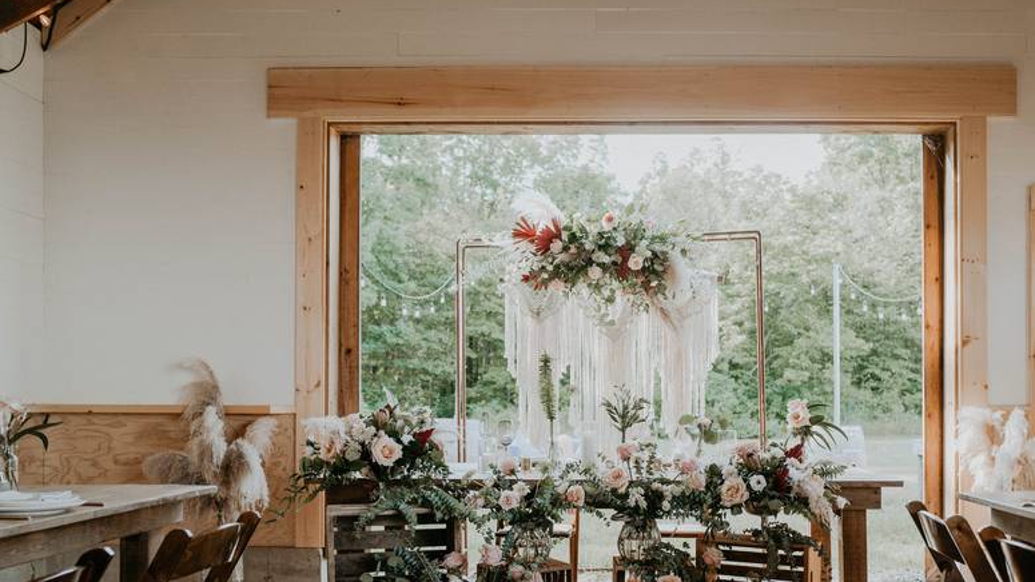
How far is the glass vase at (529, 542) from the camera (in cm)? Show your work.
Edges: (505, 541), (552, 541)
Actual size ≈ 15.3 cm
Apparent size = 552 - 505 = 47 px
Focal length ≈ 900 px
Depth = focal length × actual size / apparent size = 900 × 15.3 / 47 = 293.0 cm
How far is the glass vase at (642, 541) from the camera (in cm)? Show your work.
Edges: (617, 540), (660, 540)
Actual size ≈ 14.5 cm
Apparent size = 660 - 617 = 43 px
Depth = focal length × actual size / apparent size = 900 × 14.5 / 43 = 303.5 cm
